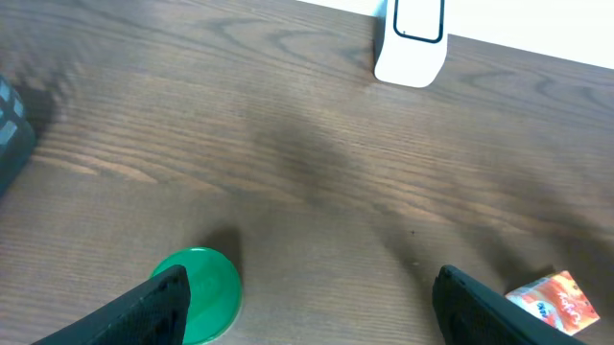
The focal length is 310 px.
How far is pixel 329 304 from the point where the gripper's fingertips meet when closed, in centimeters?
23.2

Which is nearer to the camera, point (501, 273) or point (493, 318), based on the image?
point (493, 318)

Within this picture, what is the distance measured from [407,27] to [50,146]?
440 millimetres

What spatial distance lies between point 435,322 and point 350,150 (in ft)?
0.686

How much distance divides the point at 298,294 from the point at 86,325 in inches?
10.28

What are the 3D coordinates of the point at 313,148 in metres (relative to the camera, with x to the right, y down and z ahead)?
(0.005, -0.030, 0.381)

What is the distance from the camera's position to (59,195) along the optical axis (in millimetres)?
303

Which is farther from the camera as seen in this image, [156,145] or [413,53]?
[413,53]

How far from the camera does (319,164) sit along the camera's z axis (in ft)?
1.222

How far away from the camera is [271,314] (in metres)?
0.292

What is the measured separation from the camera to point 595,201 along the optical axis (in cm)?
42.6

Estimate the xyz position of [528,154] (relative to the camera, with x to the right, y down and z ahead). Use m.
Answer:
(0.313, -0.026, 0.443)

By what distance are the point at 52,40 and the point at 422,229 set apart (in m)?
0.504

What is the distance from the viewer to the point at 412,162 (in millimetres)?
399

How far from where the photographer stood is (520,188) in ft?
1.354

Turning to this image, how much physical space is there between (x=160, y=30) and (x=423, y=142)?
386 millimetres

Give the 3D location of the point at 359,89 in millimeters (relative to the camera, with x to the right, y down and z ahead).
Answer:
(70, -117, 437)

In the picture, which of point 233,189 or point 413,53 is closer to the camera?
point 233,189

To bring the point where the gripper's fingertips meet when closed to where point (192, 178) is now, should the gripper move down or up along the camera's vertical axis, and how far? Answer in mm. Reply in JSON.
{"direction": "up", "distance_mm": 27}

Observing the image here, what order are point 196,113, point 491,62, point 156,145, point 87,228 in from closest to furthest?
point 87,228 → point 156,145 → point 196,113 → point 491,62

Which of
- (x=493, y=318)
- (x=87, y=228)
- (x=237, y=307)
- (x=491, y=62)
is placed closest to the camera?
(x=493, y=318)

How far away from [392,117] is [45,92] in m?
0.420

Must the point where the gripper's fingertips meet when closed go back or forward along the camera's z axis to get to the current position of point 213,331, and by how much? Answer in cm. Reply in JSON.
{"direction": "forward", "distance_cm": 11.0}

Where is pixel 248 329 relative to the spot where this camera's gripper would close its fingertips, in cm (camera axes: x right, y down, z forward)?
(-5.4, 10.9, 18.8)

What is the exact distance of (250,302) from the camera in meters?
0.294

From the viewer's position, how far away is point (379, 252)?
0.338 metres

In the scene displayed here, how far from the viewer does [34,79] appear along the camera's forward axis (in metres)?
0.353
